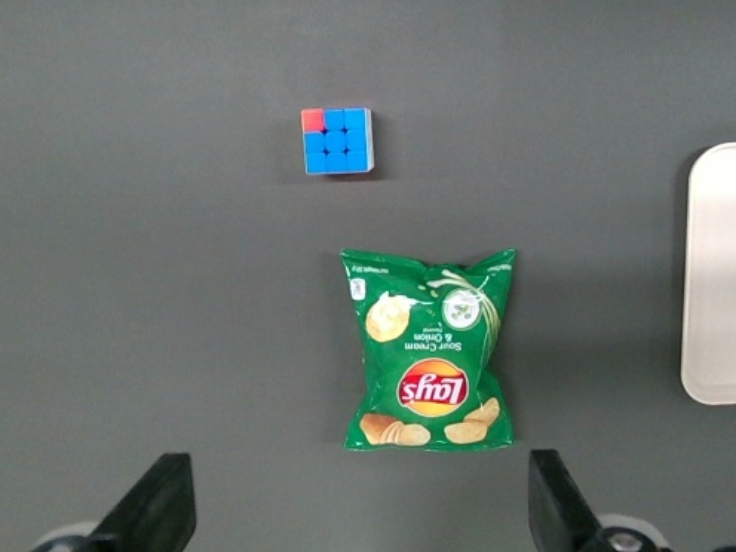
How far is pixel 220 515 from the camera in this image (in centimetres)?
64.8

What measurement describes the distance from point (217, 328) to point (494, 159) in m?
0.322

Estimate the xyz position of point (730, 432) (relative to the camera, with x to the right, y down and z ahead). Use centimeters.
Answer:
(38.0, 16.4, 58.1)

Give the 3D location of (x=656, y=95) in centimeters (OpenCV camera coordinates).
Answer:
(26.4, -16.5, 50.9)

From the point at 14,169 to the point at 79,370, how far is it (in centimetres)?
20.9

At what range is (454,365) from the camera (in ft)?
1.747

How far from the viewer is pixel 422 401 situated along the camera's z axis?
1.788 feet

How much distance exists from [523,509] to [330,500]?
0.219 metres

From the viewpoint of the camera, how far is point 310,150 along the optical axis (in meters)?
0.499

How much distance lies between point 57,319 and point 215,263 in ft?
0.579

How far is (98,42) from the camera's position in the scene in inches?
21.04

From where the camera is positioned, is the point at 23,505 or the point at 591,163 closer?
the point at 591,163

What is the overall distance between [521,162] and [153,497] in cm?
47.7

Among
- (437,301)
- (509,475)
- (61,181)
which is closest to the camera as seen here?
(437,301)

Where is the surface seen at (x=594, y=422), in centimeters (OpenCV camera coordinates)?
(23.7, 15.3, 59.0)

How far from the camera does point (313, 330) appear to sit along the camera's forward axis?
0.590 meters

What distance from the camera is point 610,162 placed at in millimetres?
526

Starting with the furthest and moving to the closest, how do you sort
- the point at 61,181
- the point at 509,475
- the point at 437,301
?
the point at 509,475 → the point at 61,181 → the point at 437,301

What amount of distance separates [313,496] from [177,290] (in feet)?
0.868

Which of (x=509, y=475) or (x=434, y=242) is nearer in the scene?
(x=434, y=242)

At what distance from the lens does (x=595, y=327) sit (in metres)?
0.565

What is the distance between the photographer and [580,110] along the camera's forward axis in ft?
1.697
